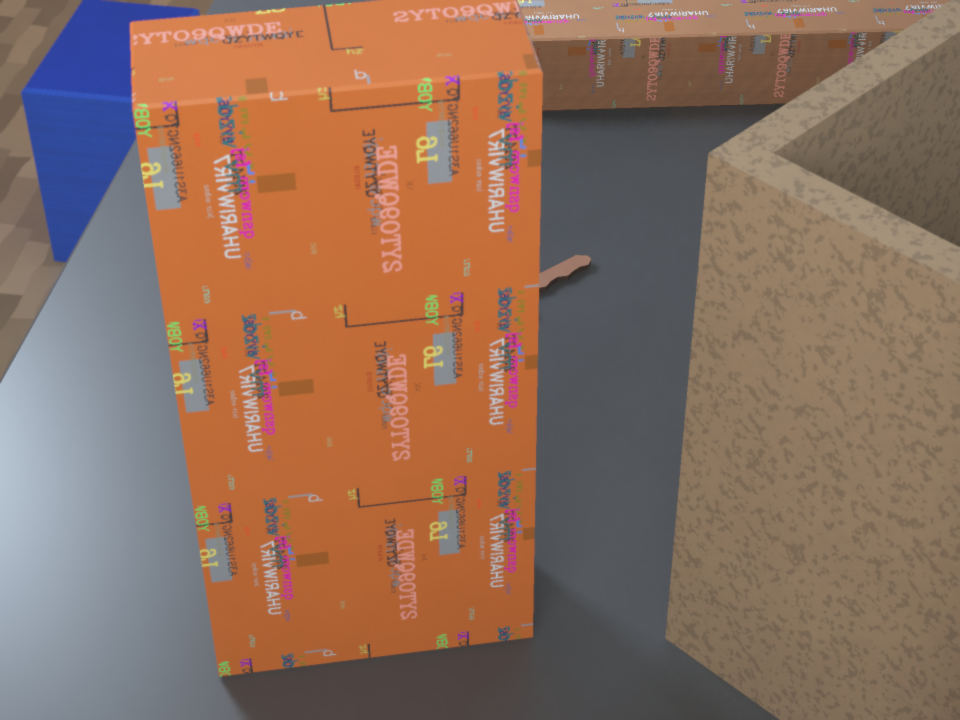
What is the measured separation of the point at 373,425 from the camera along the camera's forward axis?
0.48m

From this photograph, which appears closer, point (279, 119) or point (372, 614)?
point (279, 119)

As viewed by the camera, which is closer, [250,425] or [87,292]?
[250,425]

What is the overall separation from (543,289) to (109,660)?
0.695 ft

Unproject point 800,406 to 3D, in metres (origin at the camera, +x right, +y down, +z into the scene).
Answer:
(0.077, 0.011, 0.449)

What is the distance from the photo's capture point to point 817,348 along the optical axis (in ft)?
1.43

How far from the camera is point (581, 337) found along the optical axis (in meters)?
0.64

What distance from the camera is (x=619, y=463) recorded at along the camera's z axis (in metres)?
0.60

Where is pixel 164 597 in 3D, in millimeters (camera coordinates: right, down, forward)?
(-94, 71, 554)

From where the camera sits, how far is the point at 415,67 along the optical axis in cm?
41.6

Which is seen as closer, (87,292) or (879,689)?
(879,689)

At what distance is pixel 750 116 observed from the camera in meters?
0.75

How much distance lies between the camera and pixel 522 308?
0.46 m

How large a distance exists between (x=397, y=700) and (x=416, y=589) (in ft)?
0.11

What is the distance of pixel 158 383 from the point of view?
2.057ft

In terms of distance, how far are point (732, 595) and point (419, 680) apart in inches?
3.66

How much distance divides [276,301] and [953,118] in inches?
7.33
